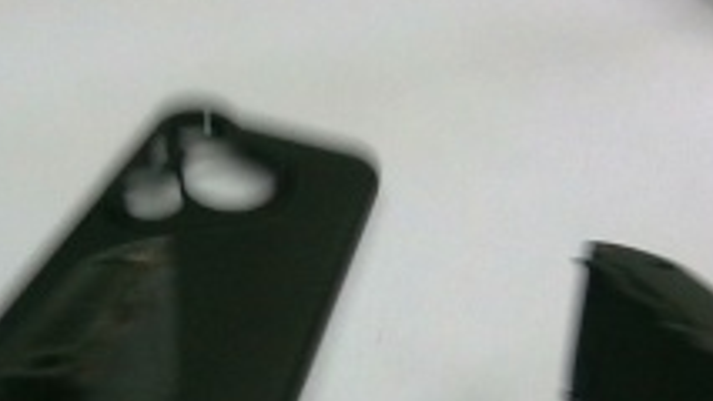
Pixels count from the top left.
Query: Is the distance from the camera to the point at column 192, row 68 greater than the distance to the point at column 681, row 305?
Result: yes
Query: Is the distance from the camera to the point at column 78, row 192 greater than the distance to the point at column 128, row 242?
Result: yes
Query: Is the distance from the camera to the point at column 256, row 178 greater than the distance to the point at column 630, row 15?
Result: no
Query: From this vantage point, how far off is the point at column 383, row 329? Report lengths in meters. Just the number.
Result: 0.196
Query: How far apart, point to point, are the point at column 681, row 305 and the point at column 383, row 329? Report lengths in meters. Just the number.
Result: 0.117
Query: need distance the point at column 78, row 192 to the point at column 256, row 178
Report lengths in meters. Just the number.
Result: 0.055
Query: Straight-line distance, the point at column 128, row 242 to the point at column 630, row 15? Report lengths in meters. Just the number.
Result: 0.287
